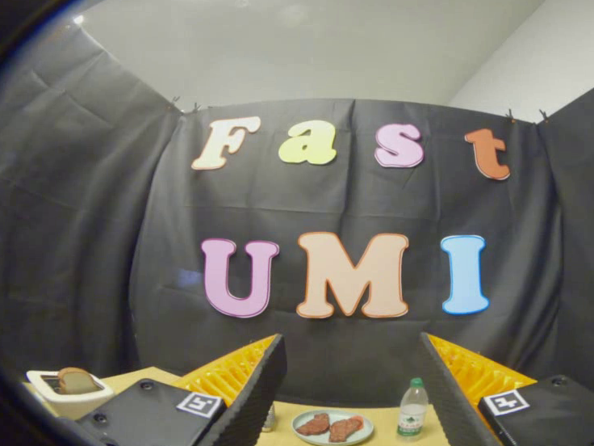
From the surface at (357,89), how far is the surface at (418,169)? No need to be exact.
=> Roughly 146 cm.
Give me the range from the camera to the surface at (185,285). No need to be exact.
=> Maybe 90 cm.
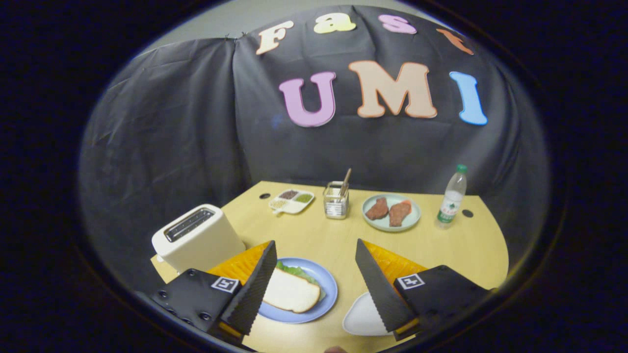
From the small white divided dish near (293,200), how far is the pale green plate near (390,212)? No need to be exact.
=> Roughly 37 cm.
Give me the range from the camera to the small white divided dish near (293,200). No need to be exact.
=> Maybe 64 cm.
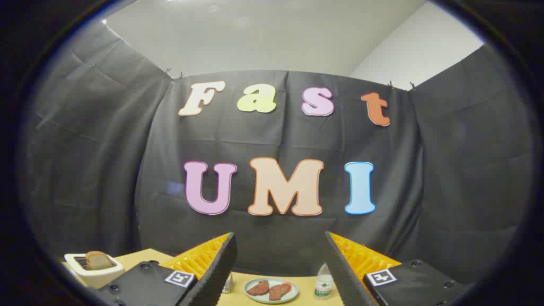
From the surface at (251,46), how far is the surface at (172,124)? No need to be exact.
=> Roughly 142 cm.
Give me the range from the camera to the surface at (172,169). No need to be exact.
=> Maybe 85 cm.
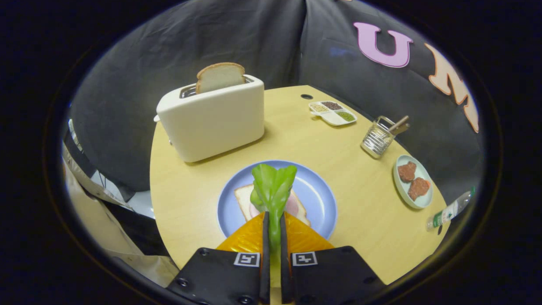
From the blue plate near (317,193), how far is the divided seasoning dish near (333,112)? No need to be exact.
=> Roughly 36 cm.
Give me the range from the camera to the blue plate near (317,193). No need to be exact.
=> Maybe 24 cm.
